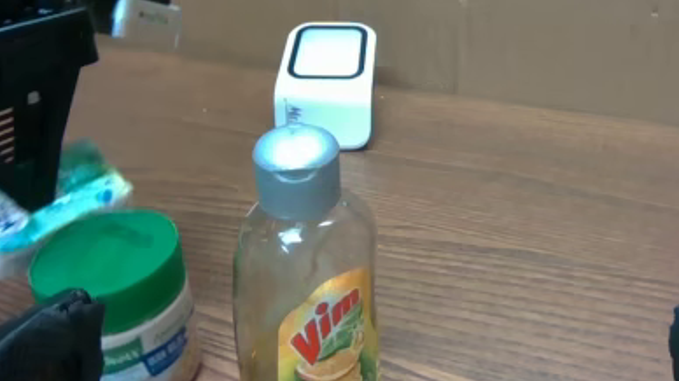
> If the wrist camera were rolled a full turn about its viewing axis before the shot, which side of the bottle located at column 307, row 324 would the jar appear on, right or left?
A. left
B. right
A
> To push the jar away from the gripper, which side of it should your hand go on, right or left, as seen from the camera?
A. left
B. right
B
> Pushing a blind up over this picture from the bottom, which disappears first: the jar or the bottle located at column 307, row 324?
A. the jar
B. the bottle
B
